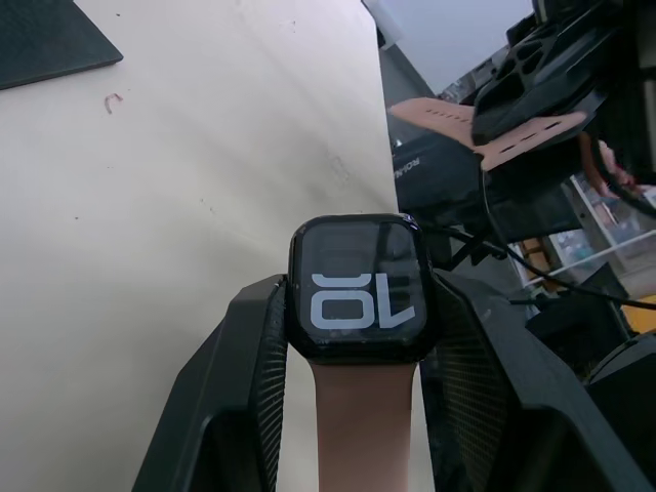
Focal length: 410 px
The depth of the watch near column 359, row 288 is 9 centimetres.
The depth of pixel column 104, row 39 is 16 centimetres.
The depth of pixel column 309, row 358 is 9 centimetres.
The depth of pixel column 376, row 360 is 9 centimetres.
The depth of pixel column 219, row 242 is 16 centimetres.
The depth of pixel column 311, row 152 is 24 centimetres.
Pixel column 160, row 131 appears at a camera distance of 16 centimetres.
